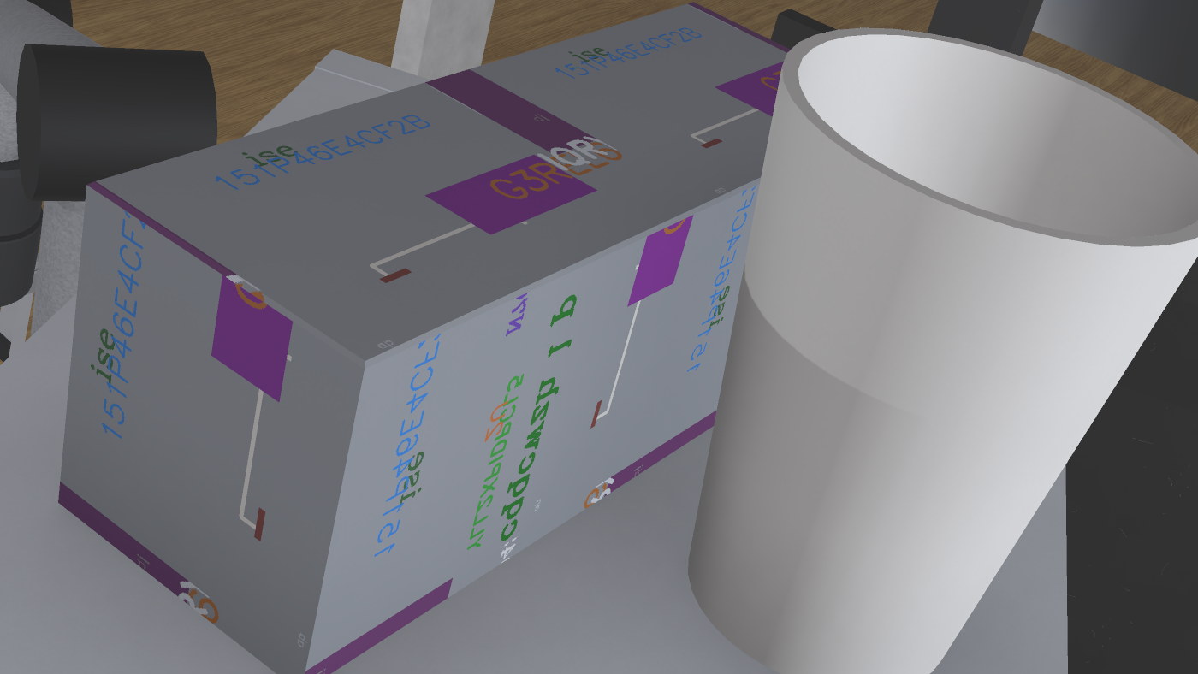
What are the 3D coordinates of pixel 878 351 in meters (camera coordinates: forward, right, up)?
(0.304, 0.049, -0.002)

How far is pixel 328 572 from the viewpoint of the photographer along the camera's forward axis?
11.91 inches

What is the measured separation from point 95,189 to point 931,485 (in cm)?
15.8

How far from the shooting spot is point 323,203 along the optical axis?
1.048ft

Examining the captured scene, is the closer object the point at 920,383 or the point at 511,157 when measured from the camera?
the point at 920,383

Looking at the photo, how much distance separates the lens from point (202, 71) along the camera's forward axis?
24.12 inches

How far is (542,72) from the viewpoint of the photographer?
15.46 inches

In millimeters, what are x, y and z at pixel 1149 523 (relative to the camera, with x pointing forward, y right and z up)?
(1334, 421, -142)

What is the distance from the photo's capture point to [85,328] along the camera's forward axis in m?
0.321

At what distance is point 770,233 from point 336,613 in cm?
10.4

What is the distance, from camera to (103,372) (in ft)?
1.055

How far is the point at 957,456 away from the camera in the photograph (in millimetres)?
313

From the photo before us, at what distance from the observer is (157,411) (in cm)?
31.6

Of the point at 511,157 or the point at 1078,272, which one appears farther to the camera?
the point at 511,157

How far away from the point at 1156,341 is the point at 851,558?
1019mm

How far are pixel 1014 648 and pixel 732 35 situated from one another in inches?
6.53

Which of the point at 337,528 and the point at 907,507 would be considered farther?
the point at 907,507
